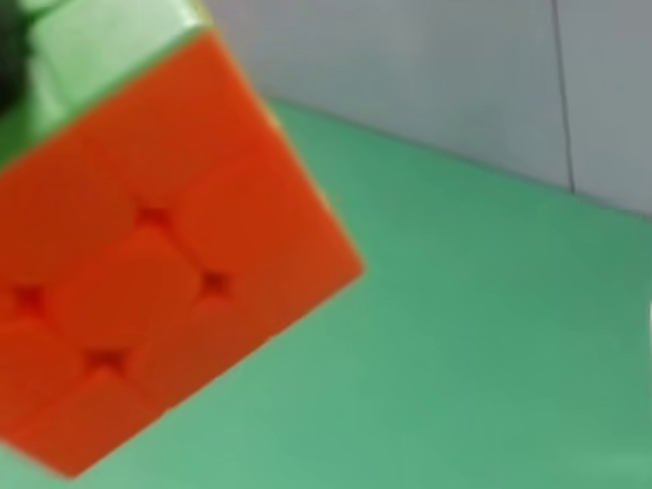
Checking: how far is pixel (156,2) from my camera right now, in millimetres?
About 119 millimetres.

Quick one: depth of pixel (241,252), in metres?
About 0.137 metres.

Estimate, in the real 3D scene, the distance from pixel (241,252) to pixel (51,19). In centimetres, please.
About 3.6 centimetres.

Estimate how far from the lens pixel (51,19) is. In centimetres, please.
About 12.3 centimetres.

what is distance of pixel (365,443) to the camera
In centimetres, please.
About 53.2 centimetres.

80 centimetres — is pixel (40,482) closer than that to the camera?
Yes.

